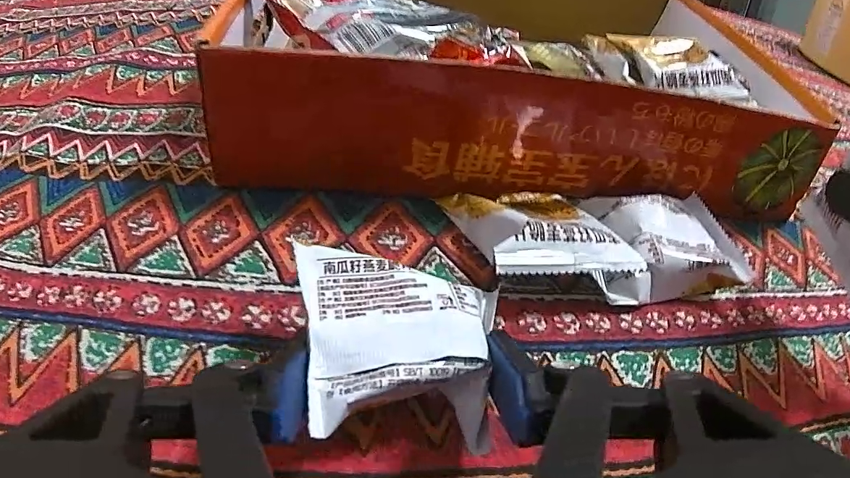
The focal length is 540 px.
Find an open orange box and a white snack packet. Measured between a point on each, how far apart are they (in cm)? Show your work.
Open orange box: pixel (485, 139), depth ≈ 22.2 cm
White snack packet: pixel (391, 313), depth ≈ 14.1 cm
Offset in the image plane ≈ 6.7 cm
Depth offset = 22.2 − 14.1 = 8.1 cm
Straight-line distance = √(offset in the image plane² + depth offset²) = √(6.7² + 8.1²) = 10.5 cm
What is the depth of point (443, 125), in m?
0.22
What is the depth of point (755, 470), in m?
0.06
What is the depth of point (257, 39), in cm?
27.5
